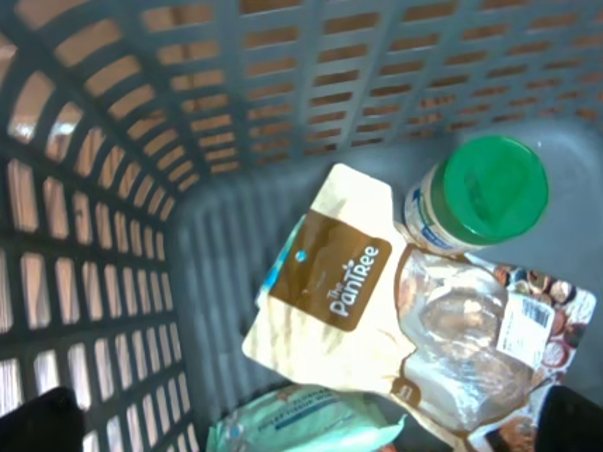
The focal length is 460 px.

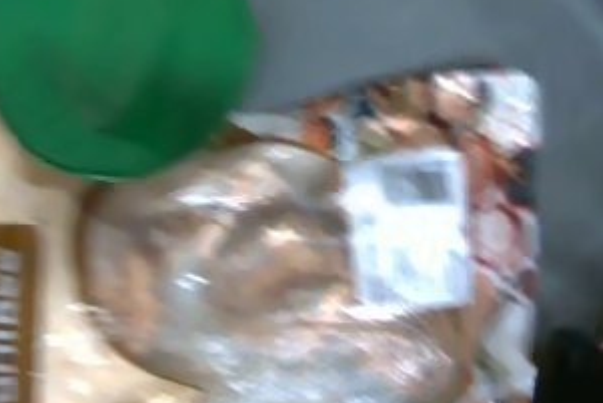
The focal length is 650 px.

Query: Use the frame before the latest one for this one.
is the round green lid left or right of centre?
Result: Right
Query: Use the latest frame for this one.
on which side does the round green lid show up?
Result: Left
